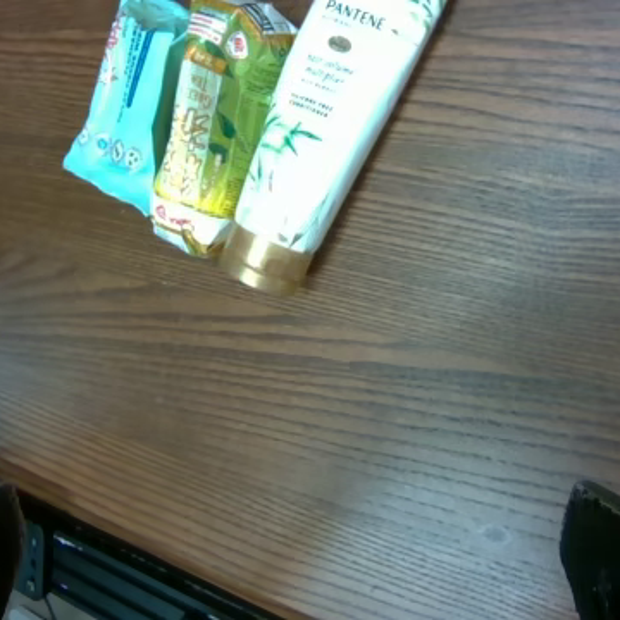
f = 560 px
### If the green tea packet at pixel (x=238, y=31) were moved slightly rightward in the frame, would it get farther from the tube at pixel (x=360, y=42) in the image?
no

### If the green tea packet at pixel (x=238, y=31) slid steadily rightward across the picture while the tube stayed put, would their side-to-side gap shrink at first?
yes

